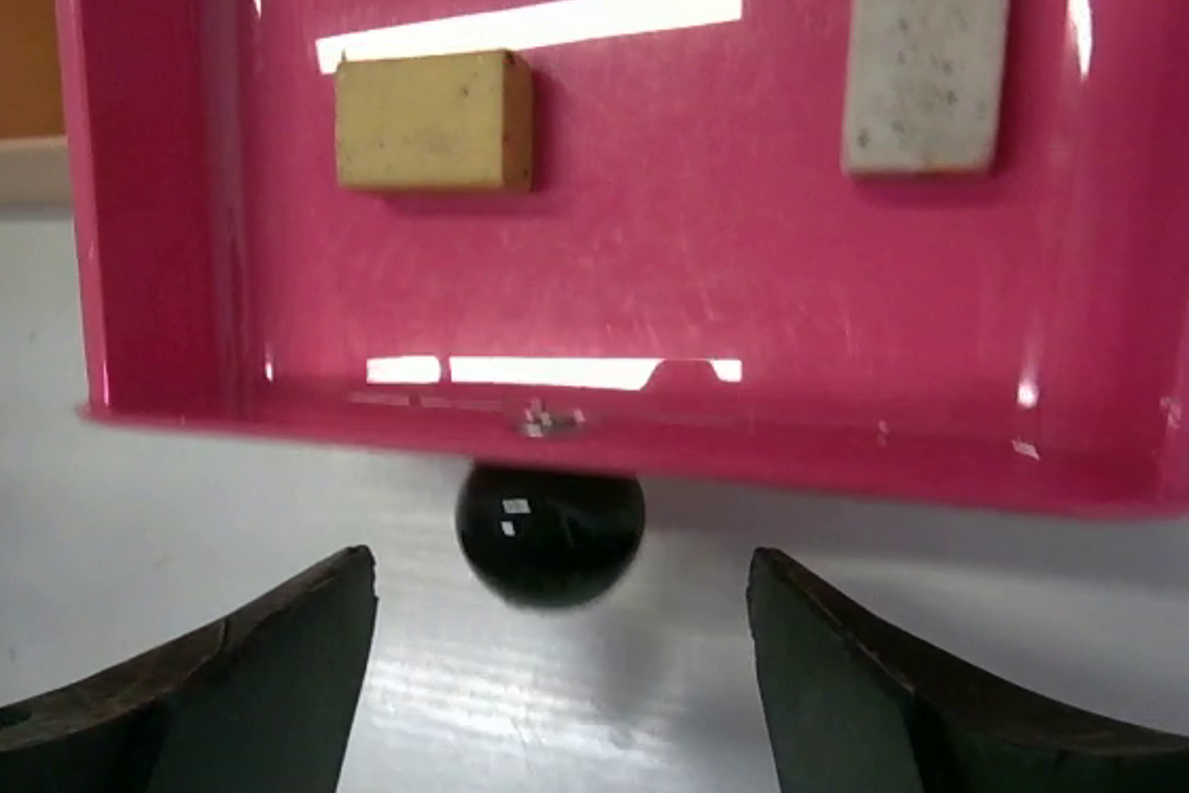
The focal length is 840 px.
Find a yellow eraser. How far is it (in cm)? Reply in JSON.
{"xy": [422, 121], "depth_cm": 13.4}
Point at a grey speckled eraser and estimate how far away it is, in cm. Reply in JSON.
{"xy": [931, 20], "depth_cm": 11.5}
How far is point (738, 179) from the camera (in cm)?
13.0
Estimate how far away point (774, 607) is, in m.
0.132
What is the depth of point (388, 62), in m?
0.135
